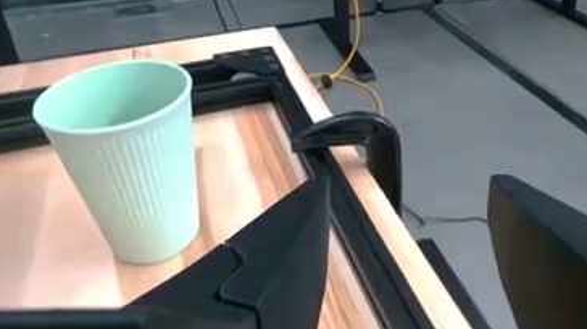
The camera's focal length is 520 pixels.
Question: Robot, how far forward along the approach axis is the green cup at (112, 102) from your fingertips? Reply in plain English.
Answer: The forward offset of the green cup at (112, 102) from the gripper's fingertips along the tool axis is 202 mm.

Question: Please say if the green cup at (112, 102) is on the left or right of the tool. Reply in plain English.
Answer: Compared with the jaws, the green cup at (112, 102) is off to the left.

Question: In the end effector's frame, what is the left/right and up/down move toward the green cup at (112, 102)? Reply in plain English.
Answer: To center the green cup at (112, 102) on the tool axis, the gripper moves 167 mm left and 54 mm down.

